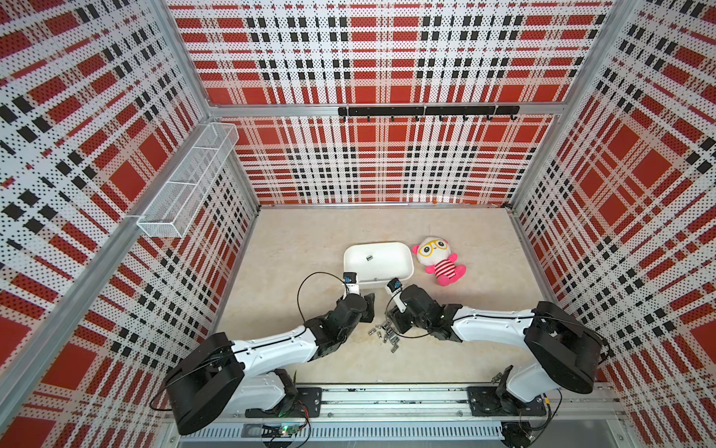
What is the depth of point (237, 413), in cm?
73.0
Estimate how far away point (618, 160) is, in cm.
75.0
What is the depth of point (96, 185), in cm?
56.1
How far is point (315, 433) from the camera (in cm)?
70.6
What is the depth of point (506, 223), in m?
1.202
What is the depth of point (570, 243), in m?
0.933
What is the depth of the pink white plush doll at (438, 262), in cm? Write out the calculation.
Actual size ≈ 11.5 cm
Edge pixels: (425, 272), (450, 253)
Apparent size = √((450 − 425)² + (272 − 253)²) = 31 px
Focal length ≈ 270 px
Distance = focal length × actual size ÷ apparent size = 270 × 11.5 ÷ 31 = 100.2 cm
